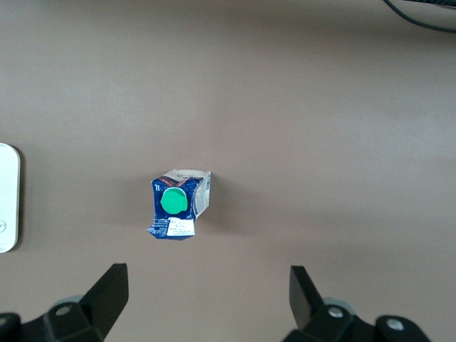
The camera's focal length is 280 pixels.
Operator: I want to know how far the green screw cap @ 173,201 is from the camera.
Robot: roughly 13.6 in
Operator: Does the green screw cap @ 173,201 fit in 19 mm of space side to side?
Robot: no
